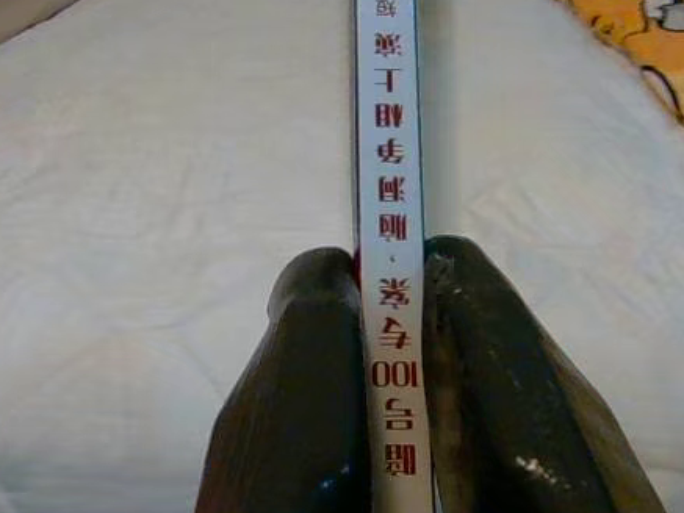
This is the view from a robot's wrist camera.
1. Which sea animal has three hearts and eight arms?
An octopus has three hearts and eight arms.
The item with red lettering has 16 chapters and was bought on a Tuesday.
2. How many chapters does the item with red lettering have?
It has 16 chapters.
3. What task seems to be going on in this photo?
picking up a book
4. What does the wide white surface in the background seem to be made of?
cloth or fabric
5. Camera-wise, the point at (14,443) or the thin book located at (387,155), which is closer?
thin book located at (387,155)
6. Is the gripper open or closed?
closed
